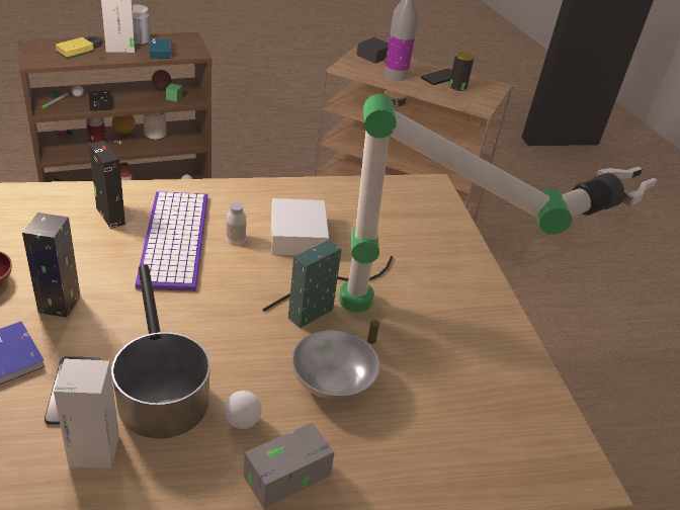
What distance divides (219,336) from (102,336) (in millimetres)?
231

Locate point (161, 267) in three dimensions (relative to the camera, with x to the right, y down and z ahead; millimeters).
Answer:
(-393, 28, 1600)

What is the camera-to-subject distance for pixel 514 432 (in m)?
1.377

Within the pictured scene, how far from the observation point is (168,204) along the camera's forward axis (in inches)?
70.25

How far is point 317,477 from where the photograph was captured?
1.231 metres

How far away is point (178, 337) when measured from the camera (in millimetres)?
1345

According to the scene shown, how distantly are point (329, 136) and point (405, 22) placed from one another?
564 mm

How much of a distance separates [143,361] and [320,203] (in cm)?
62.6

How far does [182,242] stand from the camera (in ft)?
5.502

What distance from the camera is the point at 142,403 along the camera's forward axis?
3.974ft

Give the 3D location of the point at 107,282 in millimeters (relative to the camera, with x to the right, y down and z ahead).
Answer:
(-502, 60, 1567)

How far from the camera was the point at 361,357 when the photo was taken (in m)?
1.447

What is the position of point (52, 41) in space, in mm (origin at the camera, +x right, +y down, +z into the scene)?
(-946, -701, 2371)

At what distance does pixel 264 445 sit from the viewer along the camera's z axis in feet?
3.961

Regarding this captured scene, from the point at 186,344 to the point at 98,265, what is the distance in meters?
0.388

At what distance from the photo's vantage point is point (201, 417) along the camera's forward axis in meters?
1.311
